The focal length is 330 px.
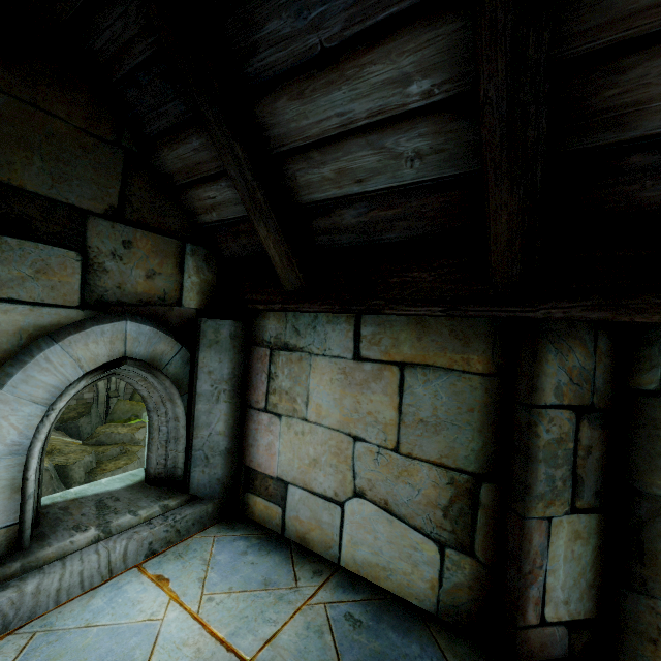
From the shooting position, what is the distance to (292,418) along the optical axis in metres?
2.18

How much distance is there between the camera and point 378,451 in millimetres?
1833

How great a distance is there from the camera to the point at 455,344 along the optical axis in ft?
5.35

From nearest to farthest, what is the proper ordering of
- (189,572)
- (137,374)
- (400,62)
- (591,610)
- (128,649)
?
(400,62) < (128,649) < (591,610) < (189,572) < (137,374)

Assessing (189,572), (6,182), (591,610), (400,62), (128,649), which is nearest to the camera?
(400,62)

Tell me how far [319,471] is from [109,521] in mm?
1231

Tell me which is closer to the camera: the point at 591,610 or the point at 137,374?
the point at 591,610

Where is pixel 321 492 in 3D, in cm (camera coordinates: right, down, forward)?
(-5, 99, 203)

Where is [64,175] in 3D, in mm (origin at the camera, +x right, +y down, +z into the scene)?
(-1398, -817, 1737)

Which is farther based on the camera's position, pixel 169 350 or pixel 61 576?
pixel 169 350

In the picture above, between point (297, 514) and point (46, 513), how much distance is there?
1.46 m

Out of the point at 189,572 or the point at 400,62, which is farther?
the point at 189,572

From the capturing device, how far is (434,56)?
1.13 meters

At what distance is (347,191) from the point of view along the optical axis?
5.37 ft

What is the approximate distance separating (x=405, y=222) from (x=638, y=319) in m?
1.00

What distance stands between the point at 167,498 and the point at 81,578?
23.7 inches

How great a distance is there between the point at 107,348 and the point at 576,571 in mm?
2586

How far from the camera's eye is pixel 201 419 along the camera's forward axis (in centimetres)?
228

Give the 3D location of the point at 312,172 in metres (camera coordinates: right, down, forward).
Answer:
(-0.09, -0.79, 1.65)

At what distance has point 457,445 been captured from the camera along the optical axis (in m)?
1.61

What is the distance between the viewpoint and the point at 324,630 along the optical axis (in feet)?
4.93

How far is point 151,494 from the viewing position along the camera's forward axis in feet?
7.30

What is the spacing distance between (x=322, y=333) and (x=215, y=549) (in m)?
1.46
